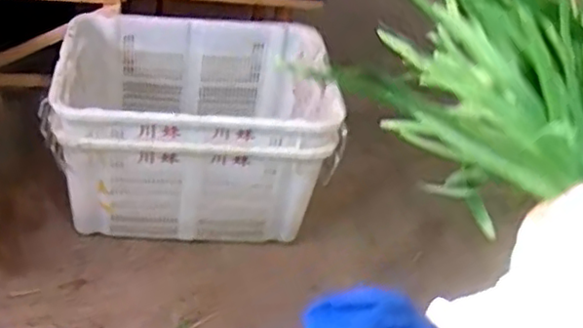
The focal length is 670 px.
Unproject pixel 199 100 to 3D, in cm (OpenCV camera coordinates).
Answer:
(-28.3, -19.5, 202.1)

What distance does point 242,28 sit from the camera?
191.7 cm

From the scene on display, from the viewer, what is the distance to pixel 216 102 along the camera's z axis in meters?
2.030

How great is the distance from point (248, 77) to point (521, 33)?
5.566ft

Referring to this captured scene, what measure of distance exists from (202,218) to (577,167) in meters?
1.468

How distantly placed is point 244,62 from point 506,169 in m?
1.663

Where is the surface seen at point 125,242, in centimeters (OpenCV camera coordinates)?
(-45.9, 21.8, 181.1)

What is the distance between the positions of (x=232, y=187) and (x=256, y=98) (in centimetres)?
44.6

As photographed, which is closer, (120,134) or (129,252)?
(120,134)

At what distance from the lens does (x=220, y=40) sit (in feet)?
6.322

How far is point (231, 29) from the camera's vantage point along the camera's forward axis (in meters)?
1.911

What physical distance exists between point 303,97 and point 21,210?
88.6cm

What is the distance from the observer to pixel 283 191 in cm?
173.7

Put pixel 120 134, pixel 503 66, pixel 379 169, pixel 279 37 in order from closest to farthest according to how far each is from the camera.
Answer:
pixel 503 66, pixel 120 134, pixel 279 37, pixel 379 169

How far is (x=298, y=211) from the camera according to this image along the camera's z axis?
1.827 m

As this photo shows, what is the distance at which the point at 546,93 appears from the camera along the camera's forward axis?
1.150 ft

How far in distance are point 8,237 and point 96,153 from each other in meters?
0.449

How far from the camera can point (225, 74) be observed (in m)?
2.001

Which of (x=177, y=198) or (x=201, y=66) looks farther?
(x=201, y=66)

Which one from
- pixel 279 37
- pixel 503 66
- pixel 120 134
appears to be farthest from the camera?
pixel 279 37

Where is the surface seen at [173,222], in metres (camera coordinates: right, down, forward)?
(-0.316, 0.155, 1.760)

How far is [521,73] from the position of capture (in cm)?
36.4

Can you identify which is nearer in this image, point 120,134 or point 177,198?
point 120,134
